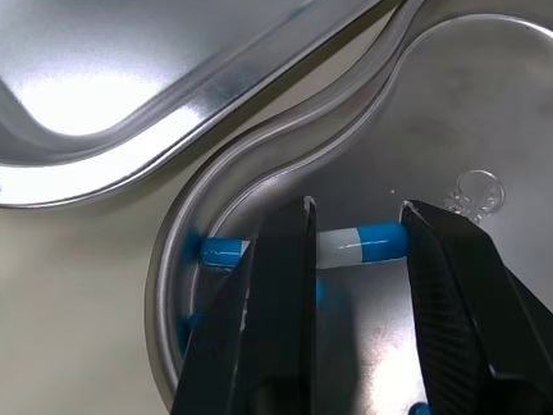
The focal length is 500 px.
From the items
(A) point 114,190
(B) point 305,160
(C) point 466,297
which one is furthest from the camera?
(B) point 305,160

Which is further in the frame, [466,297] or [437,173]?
[437,173]

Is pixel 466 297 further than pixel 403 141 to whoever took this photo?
No

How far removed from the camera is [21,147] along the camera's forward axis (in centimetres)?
13.7

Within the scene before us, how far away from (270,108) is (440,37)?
63mm

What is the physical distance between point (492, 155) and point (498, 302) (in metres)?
0.10

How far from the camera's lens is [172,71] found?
0.523 ft

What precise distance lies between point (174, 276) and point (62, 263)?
0.121 ft

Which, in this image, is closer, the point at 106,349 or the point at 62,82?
the point at 106,349

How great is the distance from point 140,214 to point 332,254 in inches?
2.60

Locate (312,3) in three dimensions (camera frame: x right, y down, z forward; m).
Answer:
(0.013, -0.072, 0.170)

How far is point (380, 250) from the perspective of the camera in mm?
97

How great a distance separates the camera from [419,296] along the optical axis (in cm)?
9.2

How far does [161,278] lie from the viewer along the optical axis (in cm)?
11.9

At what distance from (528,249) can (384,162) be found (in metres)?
0.05

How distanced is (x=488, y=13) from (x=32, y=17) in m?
0.15

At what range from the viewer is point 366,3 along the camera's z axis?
0.476ft

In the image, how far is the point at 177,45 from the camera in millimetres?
163

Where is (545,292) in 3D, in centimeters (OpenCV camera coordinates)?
(8.1, 2.6, 14.4)

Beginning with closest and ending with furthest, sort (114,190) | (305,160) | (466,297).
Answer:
(466,297) → (114,190) → (305,160)

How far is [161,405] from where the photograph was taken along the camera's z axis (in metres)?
0.13

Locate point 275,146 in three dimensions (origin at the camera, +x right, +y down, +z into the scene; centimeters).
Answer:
(0.0, -1.7, 13.6)

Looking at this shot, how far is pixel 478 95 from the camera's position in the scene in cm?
16.0
